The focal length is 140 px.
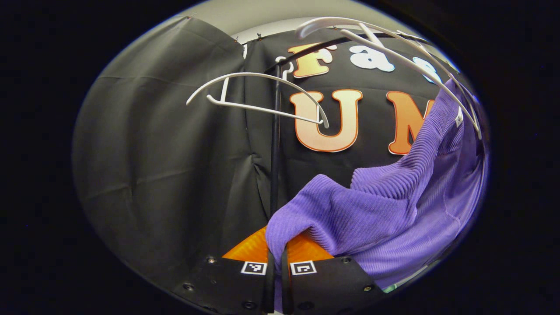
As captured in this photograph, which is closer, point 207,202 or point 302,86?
point 207,202

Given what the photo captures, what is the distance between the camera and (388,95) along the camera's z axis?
40.2 cm

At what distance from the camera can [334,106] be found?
557 millimetres

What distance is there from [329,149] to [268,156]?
31.5 centimetres

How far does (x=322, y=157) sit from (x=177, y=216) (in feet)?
2.22

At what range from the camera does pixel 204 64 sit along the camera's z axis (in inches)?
18.43

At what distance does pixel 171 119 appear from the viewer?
1.234 ft

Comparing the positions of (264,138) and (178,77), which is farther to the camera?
(264,138)

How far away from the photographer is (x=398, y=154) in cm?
42.8

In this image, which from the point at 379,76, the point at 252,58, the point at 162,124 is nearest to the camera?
the point at 162,124

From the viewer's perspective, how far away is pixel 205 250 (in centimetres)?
42.9

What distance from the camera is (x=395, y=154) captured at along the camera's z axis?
43.8 cm

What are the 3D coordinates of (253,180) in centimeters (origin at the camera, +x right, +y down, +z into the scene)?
(-13.4, 12.6, 70.8)

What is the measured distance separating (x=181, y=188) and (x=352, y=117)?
75.4 cm

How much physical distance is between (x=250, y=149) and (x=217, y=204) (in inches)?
14.25

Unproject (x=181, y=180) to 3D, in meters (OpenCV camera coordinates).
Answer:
(-0.354, 0.086, 0.411)

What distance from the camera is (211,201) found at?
513mm

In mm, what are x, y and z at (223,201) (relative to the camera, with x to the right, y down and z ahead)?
(-250, 215, 562)

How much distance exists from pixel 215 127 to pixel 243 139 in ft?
0.61

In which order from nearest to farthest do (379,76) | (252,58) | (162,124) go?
1. (162,124)
2. (379,76)
3. (252,58)

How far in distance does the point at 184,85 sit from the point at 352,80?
0.73 meters

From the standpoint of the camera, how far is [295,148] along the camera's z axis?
69.6cm
